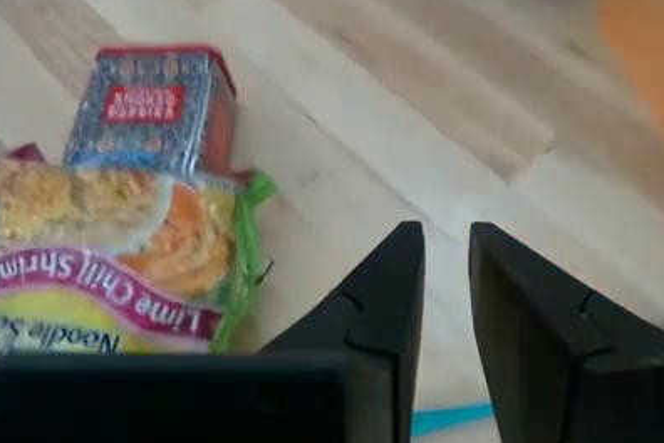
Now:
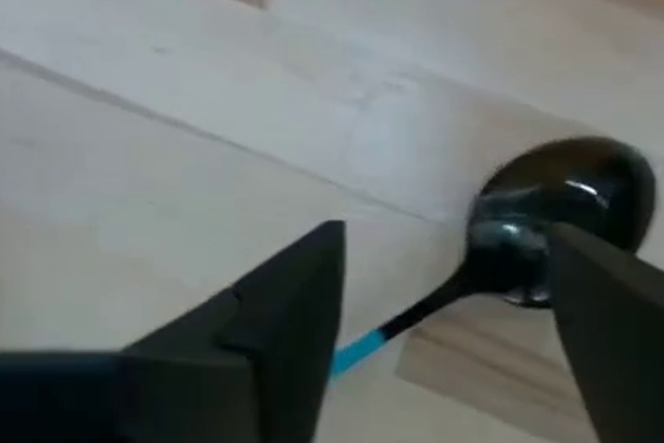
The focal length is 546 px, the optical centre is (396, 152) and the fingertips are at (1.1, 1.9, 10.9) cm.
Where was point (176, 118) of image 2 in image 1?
[447, 232]
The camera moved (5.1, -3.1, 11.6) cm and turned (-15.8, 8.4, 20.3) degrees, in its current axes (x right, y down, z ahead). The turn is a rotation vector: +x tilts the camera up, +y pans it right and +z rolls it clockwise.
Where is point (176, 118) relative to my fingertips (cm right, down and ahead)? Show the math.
Match in image 1: (447, 232)
Lens distortion: small
Without the rotation = (447, 232) rotated by (15.8, -8.4, -20.3) degrees = (366, 75)
Parallax in x = 366 - 176 = 190 px
Pixels from centre = 366 - 396 = -30 px
Depth = (focal length * move right - pixels from centre * move ahead) / parallax = (546 * 5.1 - (-30) * 11.6) / 190 = (2784.6 - (-348)) / 190 = 3132.6 / 190 = 16.5 cm
Right of the camera = (x - centre x) * depth / focal length = (176 - 396) * 16.5 / 546 = -6.6 cm
Down from the camera = (y - centre y) * depth / focal length = (118 - 152) * 16.5 / 546 = -1.0 cm
From the fingertips = (right, down, depth) - fingertips = (-6.6, -1.0, 16.5) - (1.1, 1.9, 10.9) = (-7.7, -2.9, 5.6) cm
Between the fingers? no
